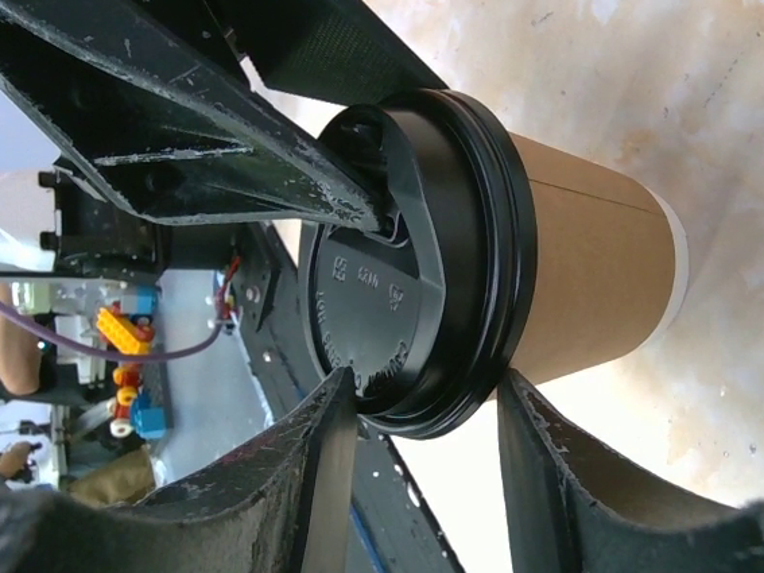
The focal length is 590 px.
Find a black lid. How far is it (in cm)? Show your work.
Pixel: (421, 289)
Opposite edges: (406, 435), (429, 90)
Size in the image = √((429 - 406)² + (435 - 90)²) = 346 px
Physical size ≈ 8.2 cm
Distance = focal length × physical size / size in the image = 590 × 8.2 / 346 = 14.0 cm
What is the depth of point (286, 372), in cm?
45.0
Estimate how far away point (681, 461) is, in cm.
19.0
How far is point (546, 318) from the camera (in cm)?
14.0
